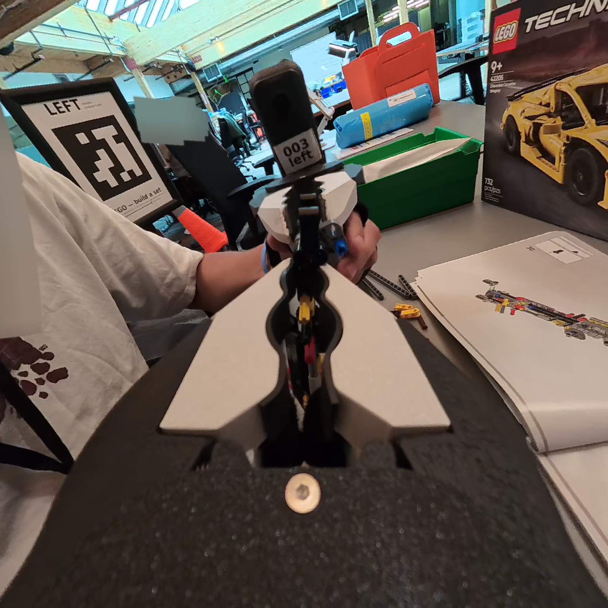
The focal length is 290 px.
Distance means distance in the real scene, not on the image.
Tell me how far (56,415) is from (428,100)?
53.46 inches

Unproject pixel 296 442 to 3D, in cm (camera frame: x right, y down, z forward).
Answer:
(-0.3, 5.9, 12.8)

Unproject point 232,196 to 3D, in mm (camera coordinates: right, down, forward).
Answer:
(-306, -467, 1226)

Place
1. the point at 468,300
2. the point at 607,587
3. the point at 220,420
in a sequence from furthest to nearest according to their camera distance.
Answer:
the point at 468,300
the point at 607,587
the point at 220,420

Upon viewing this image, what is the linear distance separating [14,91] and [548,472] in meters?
0.923

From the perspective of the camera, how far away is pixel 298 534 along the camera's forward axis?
0.046 m

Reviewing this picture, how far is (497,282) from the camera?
1.167 feet

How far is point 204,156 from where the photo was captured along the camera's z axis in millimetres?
1383

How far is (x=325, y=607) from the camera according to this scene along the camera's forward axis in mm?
40

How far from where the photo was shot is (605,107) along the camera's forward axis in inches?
11.44

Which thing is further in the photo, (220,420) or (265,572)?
(220,420)

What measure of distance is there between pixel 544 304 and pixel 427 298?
119 mm

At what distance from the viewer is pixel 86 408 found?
330 mm

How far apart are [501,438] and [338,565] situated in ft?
0.139

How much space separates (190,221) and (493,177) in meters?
2.515

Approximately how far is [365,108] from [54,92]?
97.9 cm

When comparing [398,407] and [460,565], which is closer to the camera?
[460,565]

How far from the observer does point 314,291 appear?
13.1 centimetres

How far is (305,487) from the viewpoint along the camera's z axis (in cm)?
5.3

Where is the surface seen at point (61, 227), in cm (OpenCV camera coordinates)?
(-29.0, -9.4, 34.8)

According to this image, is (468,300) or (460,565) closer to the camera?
(460,565)

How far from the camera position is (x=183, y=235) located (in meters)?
3.665

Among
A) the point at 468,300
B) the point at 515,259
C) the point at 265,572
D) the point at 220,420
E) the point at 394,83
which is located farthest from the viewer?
the point at 394,83
